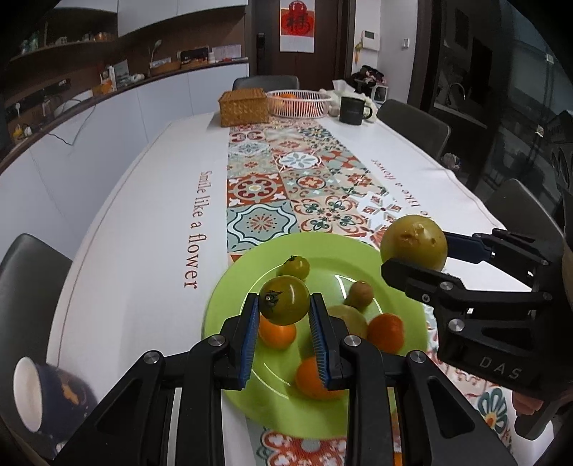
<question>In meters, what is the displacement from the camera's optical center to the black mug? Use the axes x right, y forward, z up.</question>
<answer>[0.234, 0.625, 0.452]</answer>
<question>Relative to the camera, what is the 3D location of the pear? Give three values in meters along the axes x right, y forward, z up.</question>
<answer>[0.074, 0.110, 0.000]</answer>
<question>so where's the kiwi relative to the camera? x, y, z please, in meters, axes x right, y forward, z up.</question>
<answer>[0.074, 0.199, -0.049]</answer>
